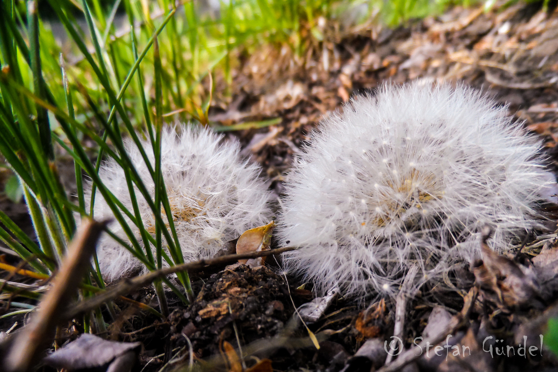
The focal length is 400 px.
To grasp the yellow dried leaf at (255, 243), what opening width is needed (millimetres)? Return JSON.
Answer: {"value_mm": 6}
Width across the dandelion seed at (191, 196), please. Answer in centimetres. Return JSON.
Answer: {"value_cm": 3.9}
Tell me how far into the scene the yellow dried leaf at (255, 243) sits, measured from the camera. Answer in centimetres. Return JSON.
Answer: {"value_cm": 8.4}
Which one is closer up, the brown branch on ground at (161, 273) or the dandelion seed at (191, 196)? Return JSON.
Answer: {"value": "brown branch on ground"}
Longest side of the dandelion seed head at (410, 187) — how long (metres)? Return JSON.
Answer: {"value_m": 0.051}
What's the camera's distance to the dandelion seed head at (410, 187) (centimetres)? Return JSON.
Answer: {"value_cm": 7.5}
